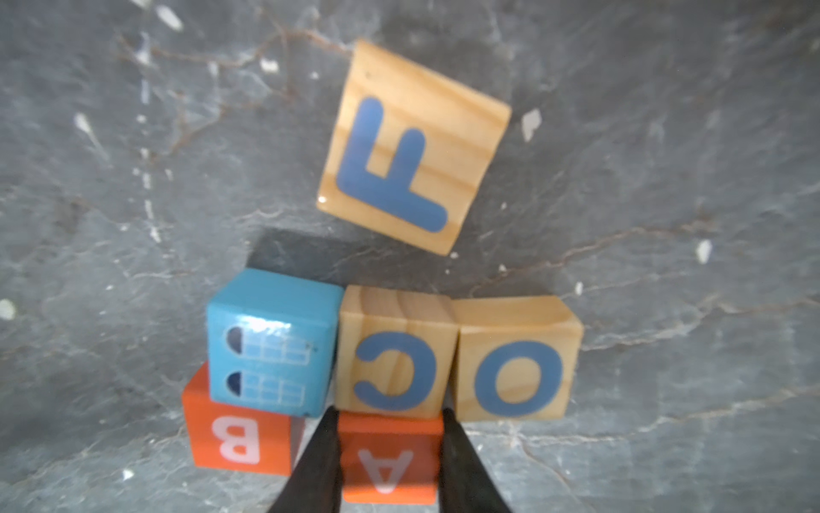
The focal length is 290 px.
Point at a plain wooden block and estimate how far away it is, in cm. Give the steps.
Location: (519, 335)
Endpoints: (454, 360), (576, 357)
Apparent size = sqrt((576 - 454)^2 + (360 - 357)^2) = 122 px
Real size ≈ 3.1 cm
Distance from the camera = focal length * real size / apparent size = 290 * 3.1 / 122 = 7.4 cm
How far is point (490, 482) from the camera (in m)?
0.063
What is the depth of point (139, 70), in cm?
6.3
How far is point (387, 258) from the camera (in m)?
0.078
